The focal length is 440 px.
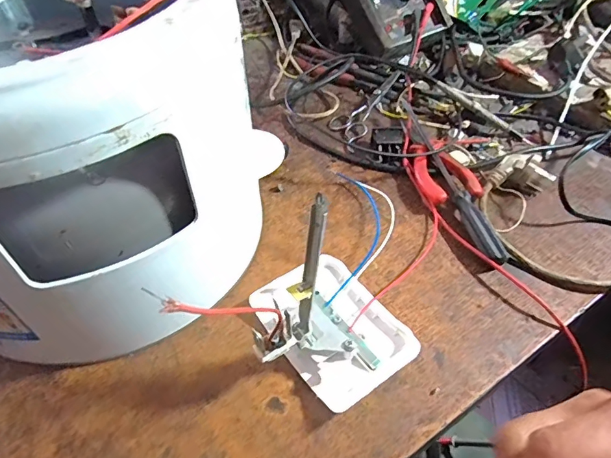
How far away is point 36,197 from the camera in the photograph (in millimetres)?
228

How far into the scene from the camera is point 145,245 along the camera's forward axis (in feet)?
0.907

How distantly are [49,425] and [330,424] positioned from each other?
0.181 m

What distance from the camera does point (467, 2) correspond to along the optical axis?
2.007ft

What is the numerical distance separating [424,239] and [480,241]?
0.047 m

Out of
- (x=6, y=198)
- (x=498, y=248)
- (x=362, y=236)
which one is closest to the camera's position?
(x=6, y=198)

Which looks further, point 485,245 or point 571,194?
point 571,194

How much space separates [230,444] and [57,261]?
0.151 meters

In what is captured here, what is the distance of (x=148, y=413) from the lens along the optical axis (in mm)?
293

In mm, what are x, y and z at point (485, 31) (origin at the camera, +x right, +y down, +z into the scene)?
(259, -285, 626)

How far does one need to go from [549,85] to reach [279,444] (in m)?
0.480

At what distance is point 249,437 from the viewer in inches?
11.09

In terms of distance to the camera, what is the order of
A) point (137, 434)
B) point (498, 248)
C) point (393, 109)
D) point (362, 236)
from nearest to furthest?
point (137, 434) → point (498, 248) → point (362, 236) → point (393, 109)

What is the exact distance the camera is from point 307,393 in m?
0.299

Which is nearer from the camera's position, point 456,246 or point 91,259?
point 91,259

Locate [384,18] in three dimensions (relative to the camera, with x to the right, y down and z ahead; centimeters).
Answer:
(10.2, -26.9, 56.0)

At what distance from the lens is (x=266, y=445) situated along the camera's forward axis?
0.278 metres

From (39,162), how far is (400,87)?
43.7cm

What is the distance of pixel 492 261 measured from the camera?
1.161 feet

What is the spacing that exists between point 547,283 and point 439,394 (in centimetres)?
14.0

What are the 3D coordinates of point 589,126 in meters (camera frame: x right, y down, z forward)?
(0.315, -0.114, 0.477)

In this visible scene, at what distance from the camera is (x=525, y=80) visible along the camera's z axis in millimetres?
514

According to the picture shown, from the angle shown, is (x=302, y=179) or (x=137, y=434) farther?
(x=302, y=179)
